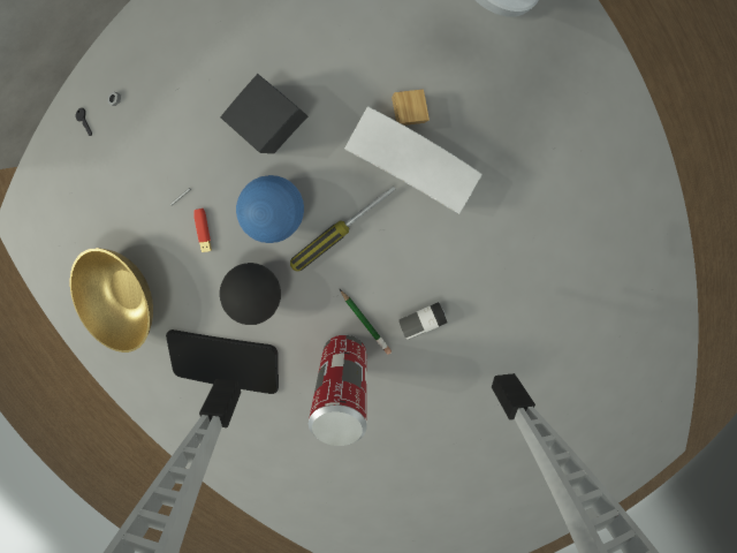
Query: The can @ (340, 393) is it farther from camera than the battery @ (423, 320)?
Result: no
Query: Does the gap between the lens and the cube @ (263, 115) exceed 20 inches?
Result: no
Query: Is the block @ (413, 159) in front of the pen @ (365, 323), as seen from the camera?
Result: yes
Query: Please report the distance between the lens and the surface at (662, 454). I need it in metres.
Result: around 0.544 metres
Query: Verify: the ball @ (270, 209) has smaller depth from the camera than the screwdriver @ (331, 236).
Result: yes
